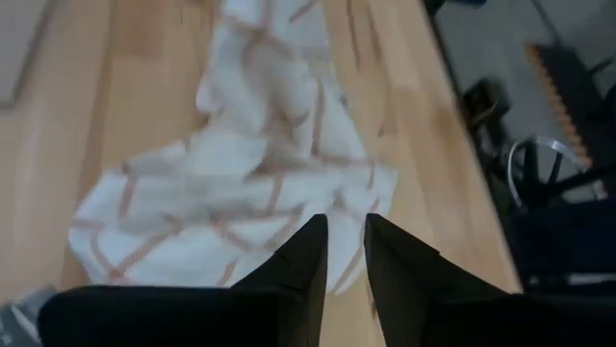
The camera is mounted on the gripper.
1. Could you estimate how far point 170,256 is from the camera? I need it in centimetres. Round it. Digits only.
20
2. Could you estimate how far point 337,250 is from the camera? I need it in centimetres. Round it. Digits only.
26
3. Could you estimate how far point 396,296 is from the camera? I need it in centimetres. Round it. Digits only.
7
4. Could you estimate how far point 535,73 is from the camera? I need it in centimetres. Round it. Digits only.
173
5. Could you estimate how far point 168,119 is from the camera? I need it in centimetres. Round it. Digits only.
29
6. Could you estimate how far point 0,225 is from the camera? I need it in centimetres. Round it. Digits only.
22
